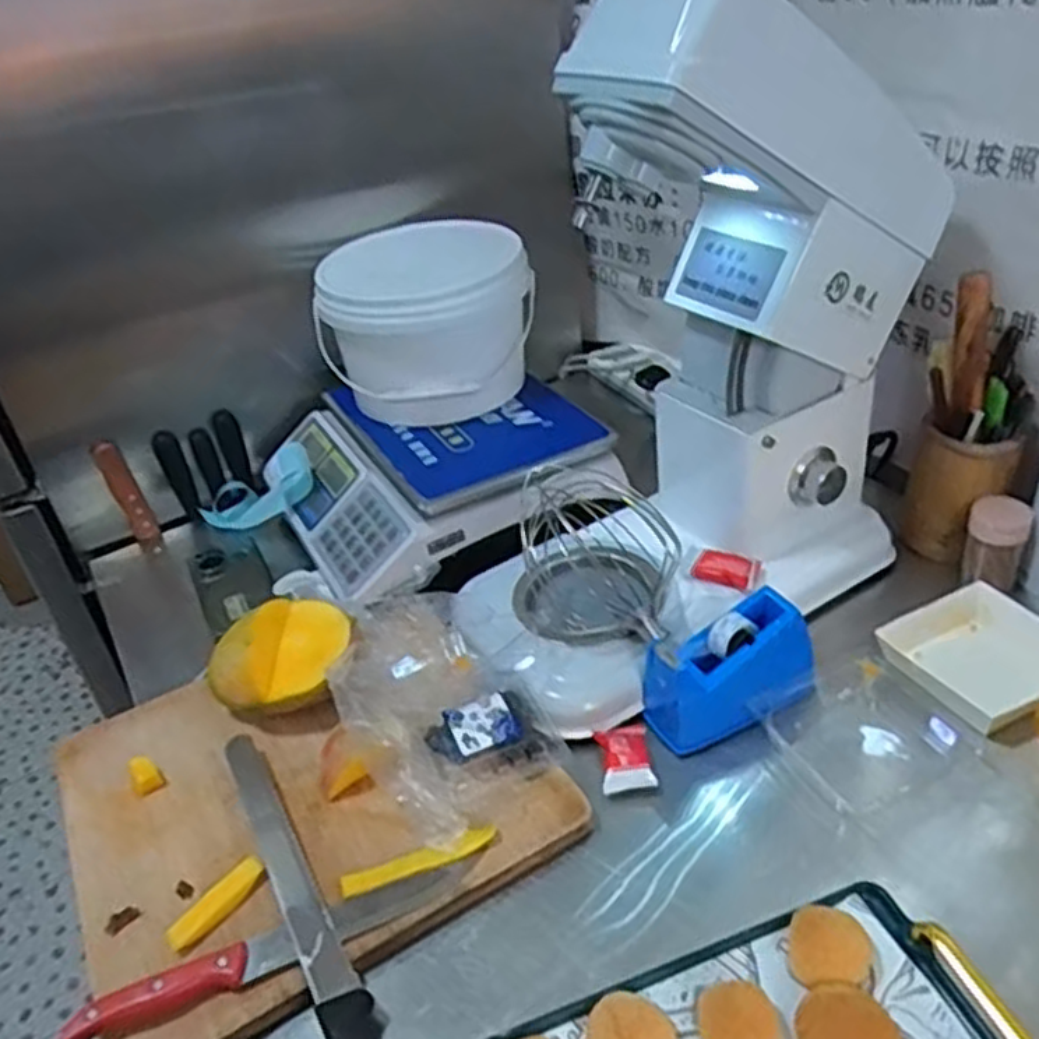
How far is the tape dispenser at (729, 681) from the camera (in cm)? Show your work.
Opposite edges: (644, 716), (808, 629)
Real span ≈ 15.4 cm
Span in the image = √((808 − 644)² + (716 − 629)²) = 186 px
Focal length ≈ 890 px
Distance from the camera = focal length × real span / span in the image = 890 × 15.4 / 186 = 73.7 cm
